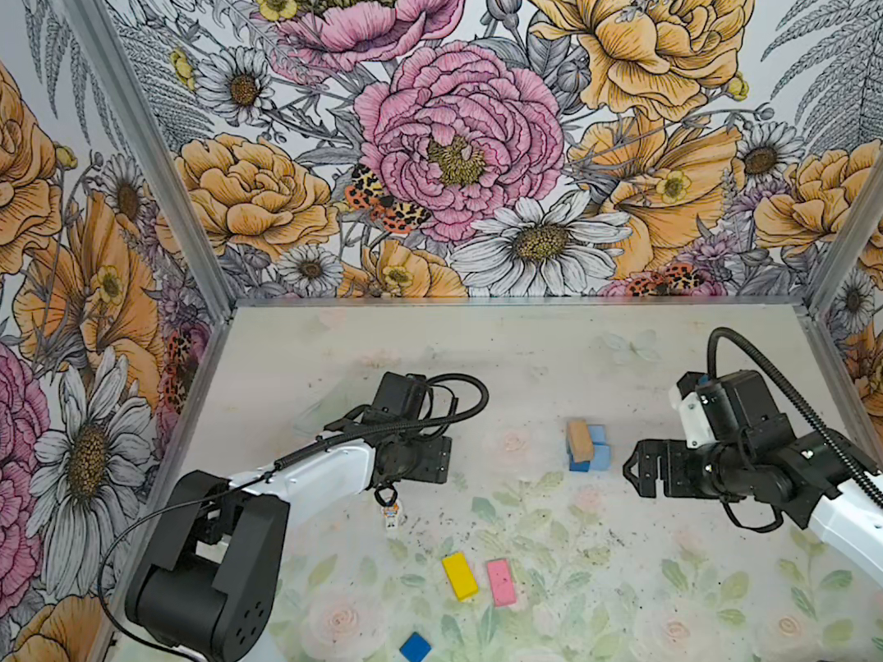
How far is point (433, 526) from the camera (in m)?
0.942
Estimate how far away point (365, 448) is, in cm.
66.1
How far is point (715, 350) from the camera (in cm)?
68.7
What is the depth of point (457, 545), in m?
0.920
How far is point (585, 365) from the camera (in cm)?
115.2
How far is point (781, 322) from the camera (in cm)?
122.6
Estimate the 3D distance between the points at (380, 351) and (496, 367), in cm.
21.7
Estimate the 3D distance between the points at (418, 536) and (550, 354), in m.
0.413
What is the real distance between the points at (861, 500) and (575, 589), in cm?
46.5
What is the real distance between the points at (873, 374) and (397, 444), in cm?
88.2
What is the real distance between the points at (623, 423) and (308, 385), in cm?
55.7
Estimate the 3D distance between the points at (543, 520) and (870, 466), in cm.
50.3
